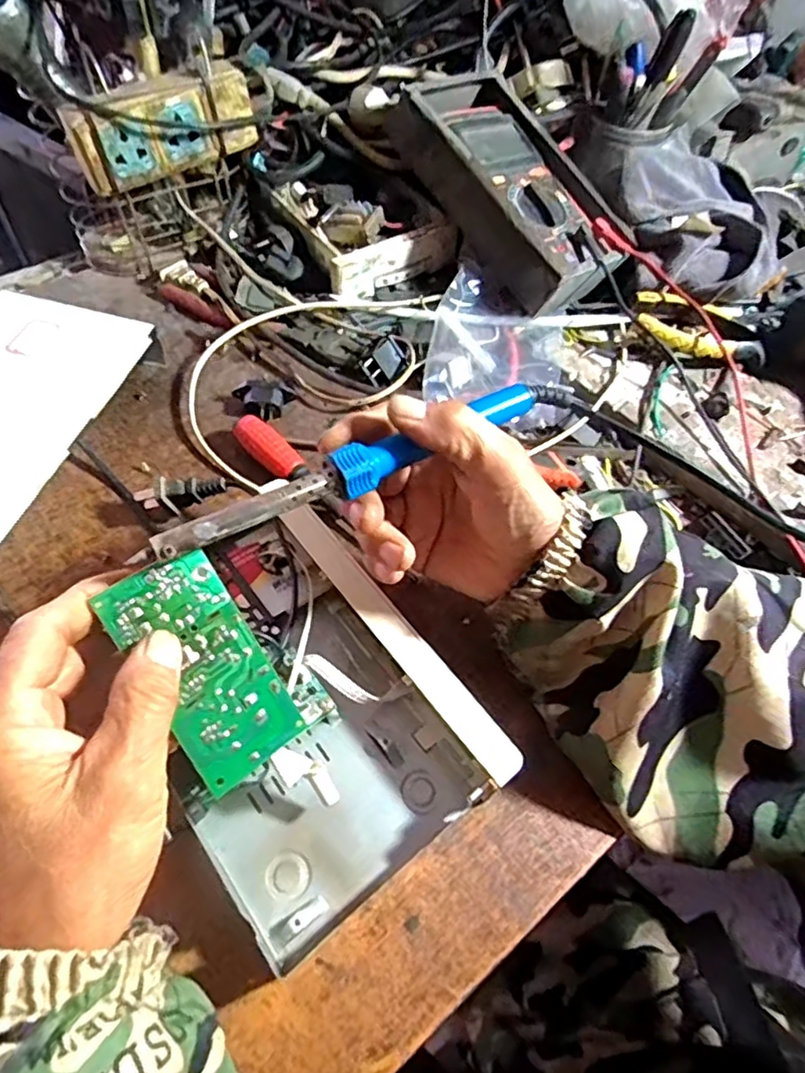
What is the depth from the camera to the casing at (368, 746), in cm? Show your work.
Edges: (284, 517), (505, 785)
True size parallel to the image plane ≈ 18.8 cm
Size in the image = √((505 − 284)² + (785 − 517)²) = 347 px
Focal length ≈ 620 px
Depth = focal length × true size ÷ size in the image = 620 × 18.8 ÷ 347 = 33.6 cm
